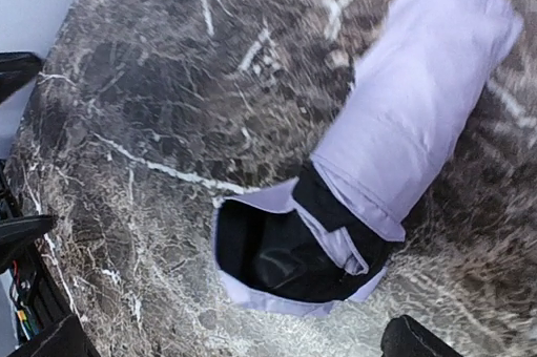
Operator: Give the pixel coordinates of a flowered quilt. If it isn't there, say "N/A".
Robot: N/A
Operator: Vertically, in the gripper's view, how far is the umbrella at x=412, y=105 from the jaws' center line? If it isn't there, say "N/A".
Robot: 5.1 centimeters up
